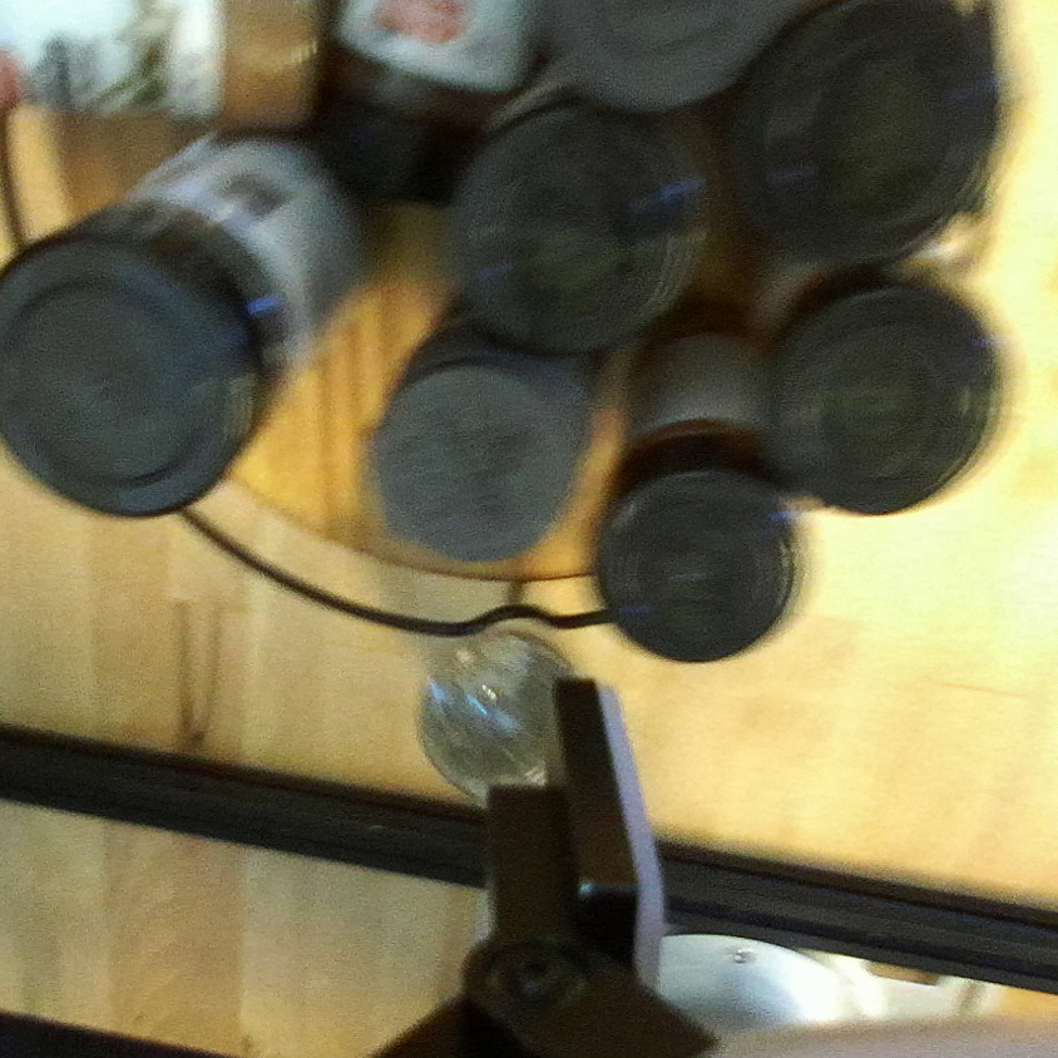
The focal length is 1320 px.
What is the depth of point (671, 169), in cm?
22.5
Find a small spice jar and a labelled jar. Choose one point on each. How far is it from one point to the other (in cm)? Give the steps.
Small spice jar: at (484, 429), depth ≈ 25.1 cm
Labelled jar: at (576, 217), depth ≈ 23.0 cm
Difference across the image ≈ 3.7 cm
Depth difference = 25.1 - 23.0 = 2.1 cm
Distance = √(difference across the image² + depth difference²) = √(3.7² + 2.1²) = 4.3 cm
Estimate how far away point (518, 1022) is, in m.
0.101
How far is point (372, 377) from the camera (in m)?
0.371
